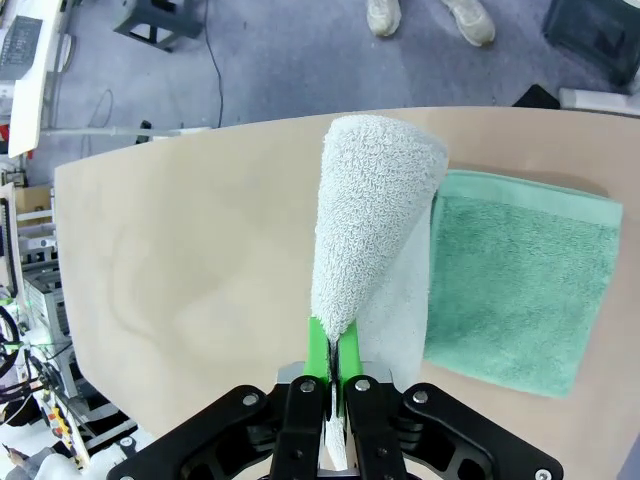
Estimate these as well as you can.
How distant is the spot at column 325, row 126 from the spot at column 559, row 288?
(1) 0.028m (2) 0.125m (3) 0.059m (4) 0.265m
(4)
ok so the spot at column 243, row 234 and the spot at column 412, row 417, which one is further away from the camera in this shot
(1) the spot at column 243, row 234 (2) the spot at column 412, row 417
(1)
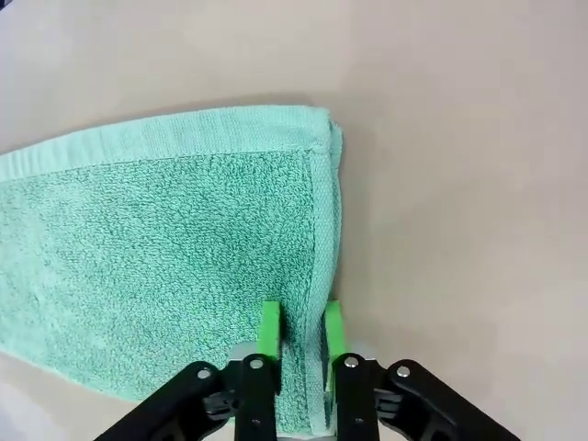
How distant is the spot at column 418, row 330 from the spot at column 472, row 177?
(1) 0.274m (2) 0.077m (3) 0.146m (4) 0.514m
(2)
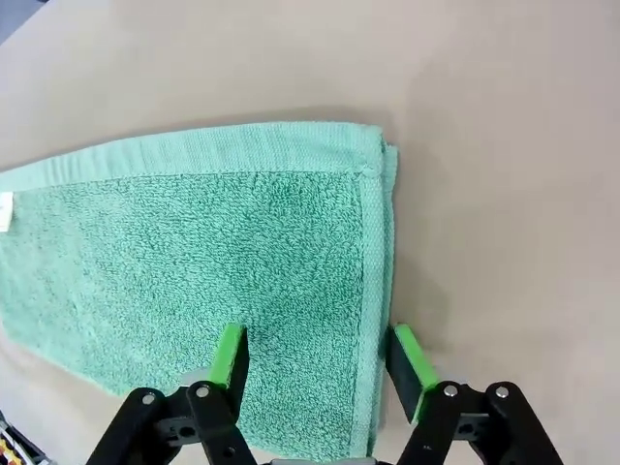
How distant is the spot at column 345, row 447 from the spot at column 566, row 37?
(1) 0.442m (2) 0.963m (3) 0.203m
(3)
